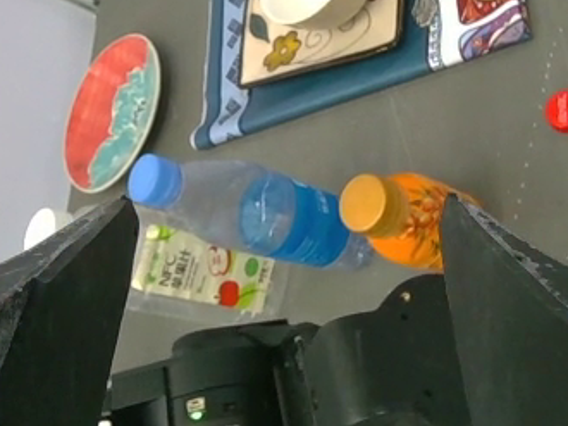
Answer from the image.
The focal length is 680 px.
Suppose the bottle at x=241, y=206 and the blue cap at x=154, y=176 trade spots. Would the bottle at x=241, y=206 then be the one farther left in the image?
Yes.
From the camera's view, which side of the blue cap at x=154, y=176 should you push, left or right, to slide it toward the red cap at x=567, y=111?
Left.
After a 180-degree roll of the camera about its lens axis, is the bottle at x=241, y=206 pictured to the left or right of the red cap at x=567, y=111?
Right.
